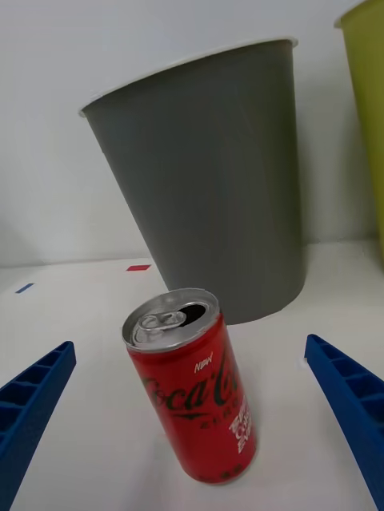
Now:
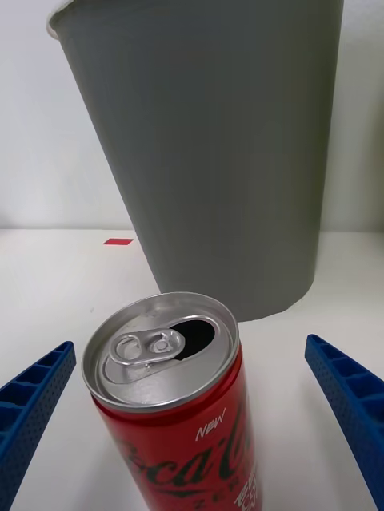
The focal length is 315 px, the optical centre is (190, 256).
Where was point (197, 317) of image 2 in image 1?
[194, 303]
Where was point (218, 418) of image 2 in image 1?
[208, 359]
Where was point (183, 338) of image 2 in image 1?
[185, 314]
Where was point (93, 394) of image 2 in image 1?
[129, 348]
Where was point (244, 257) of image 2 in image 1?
[238, 268]
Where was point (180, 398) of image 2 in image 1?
[182, 342]
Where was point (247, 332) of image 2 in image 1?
[246, 331]
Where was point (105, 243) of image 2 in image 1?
[126, 270]
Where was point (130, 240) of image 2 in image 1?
[148, 266]
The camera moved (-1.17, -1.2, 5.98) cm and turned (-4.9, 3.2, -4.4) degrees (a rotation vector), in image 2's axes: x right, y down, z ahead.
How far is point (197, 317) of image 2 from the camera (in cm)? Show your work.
In image 1: (194, 303)
Lens distortion: small
Without the rotation = (194, 303) rotated by (4.9, -3.2, 4.4) degrees = (174, 275)
Parallax in y = 275 - 317 = -42 px
Pixels from centre = 275 - 256 = 19 px
Depth = (focal length * move down - pixels from centre * move ahead) / parallax = (315 * (-1.2) - 19 * 5.98) / (-42) = (-378 - 113.62) / (-42) = -491.62 / (-42) = 11.7 cm
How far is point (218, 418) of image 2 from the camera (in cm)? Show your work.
In image 1: (208, 359)
Lens distortion: small
Without the rotation = (208, 359) rotated by (4.9, -3.2, 4.4) degrees = (183, 330)
Parallax in y = 330 - 418 = -88 px
Pixels from centre = 330 - 256 = 74 px
Depth = (focal length * move down - pixels from centre * move ahead) / parallax = (315 * (-1.2) - 74 * 5.98) / (-88) = (-378 - 442.52) / (-88) = -820.52 / (-88) = 9.3 cm
